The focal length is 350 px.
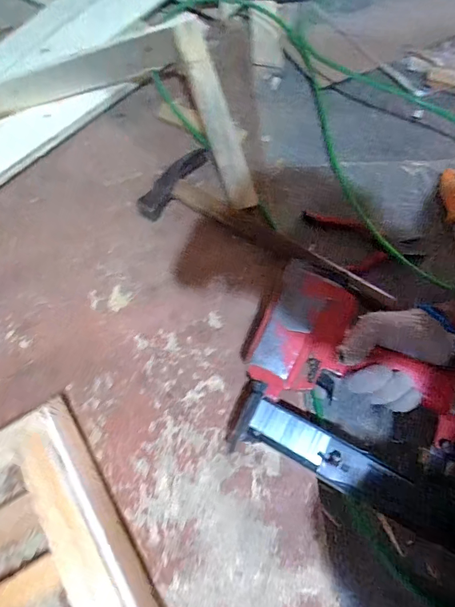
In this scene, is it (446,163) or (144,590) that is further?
(446,163)

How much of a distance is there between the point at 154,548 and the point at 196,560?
49 millimetres

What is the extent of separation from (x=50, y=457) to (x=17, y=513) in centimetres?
8.7

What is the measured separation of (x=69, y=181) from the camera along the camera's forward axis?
0.58 m

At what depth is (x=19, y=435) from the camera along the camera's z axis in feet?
1.18

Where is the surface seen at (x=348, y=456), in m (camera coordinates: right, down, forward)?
(0.127, 0.160, 0.368)

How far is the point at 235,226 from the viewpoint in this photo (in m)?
0.52

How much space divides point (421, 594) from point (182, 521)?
280 millimetres

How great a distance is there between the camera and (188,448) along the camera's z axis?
42.9 cm

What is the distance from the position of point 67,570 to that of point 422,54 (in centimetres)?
97.2

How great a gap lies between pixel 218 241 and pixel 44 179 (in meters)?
0.31

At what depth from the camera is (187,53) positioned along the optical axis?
20.37 inches

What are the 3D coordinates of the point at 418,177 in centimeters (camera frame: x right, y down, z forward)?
(32.4, -21.4, 59.6)

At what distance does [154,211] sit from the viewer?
1.742 feet

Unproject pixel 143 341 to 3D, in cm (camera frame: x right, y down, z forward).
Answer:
(-11.3, 5.1, 47.2)

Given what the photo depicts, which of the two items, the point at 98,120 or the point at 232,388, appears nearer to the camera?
the point at 232,388

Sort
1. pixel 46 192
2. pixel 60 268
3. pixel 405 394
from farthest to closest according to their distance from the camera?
pixel 46 192 > pixel 60 268 > pixel 405 394

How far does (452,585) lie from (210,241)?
1.666 feet

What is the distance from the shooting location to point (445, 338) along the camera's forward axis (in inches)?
14.59

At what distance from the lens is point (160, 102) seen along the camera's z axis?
611 millimetres

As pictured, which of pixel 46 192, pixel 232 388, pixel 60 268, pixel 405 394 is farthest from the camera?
pixel 46 192

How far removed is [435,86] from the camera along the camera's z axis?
0.64 metres

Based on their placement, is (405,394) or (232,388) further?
(232,388)
